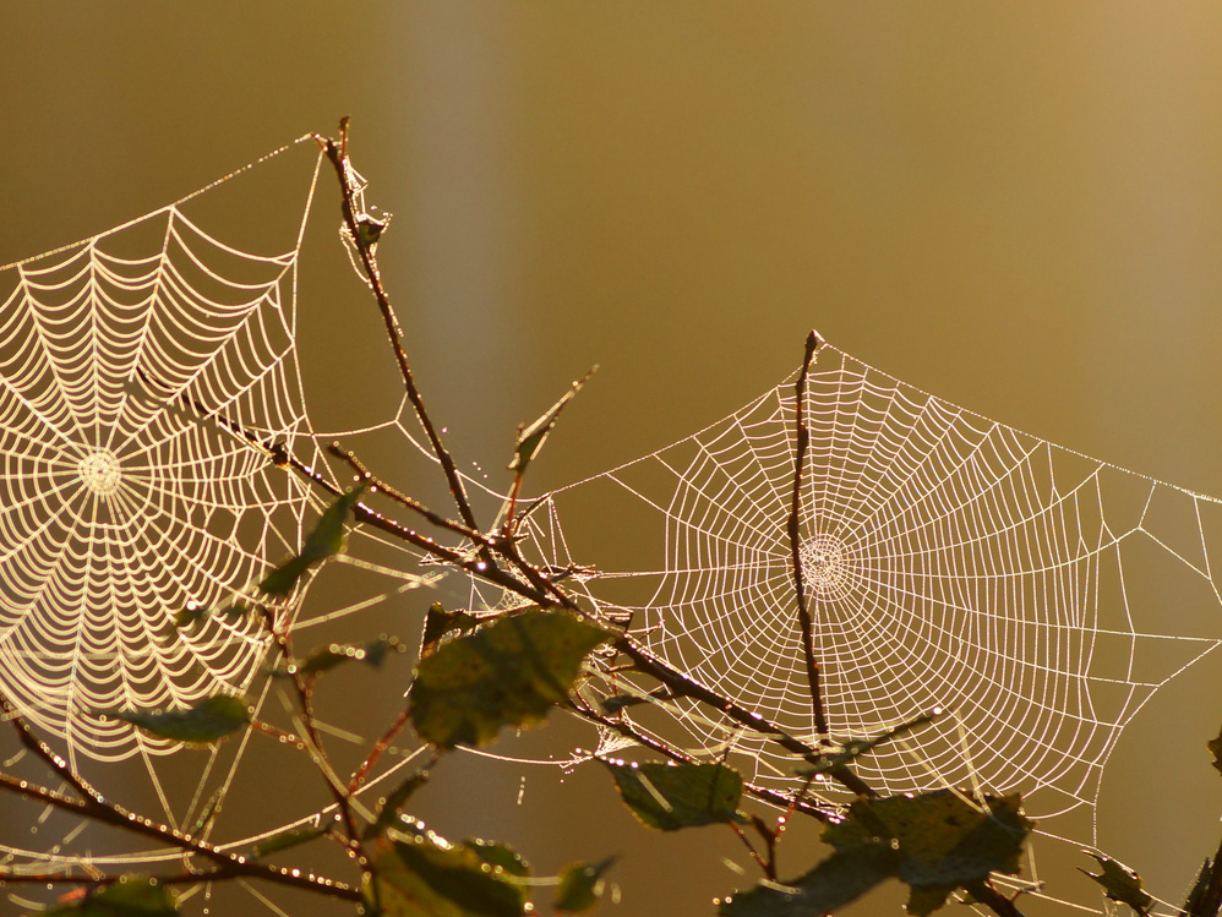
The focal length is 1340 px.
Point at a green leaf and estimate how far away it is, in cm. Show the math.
Pixel: (885, 853)
Endpoints: (719, 913), (1024, 818)
Apparent size = √((1024 − 719)² + (913 − 818)²) = 319 px
Physical size ≈ 6.5 cm
Distance = focal length × physical size / apparent size = 1340 × 6.5 / 319 = 27.3 cm
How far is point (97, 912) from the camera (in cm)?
23.2
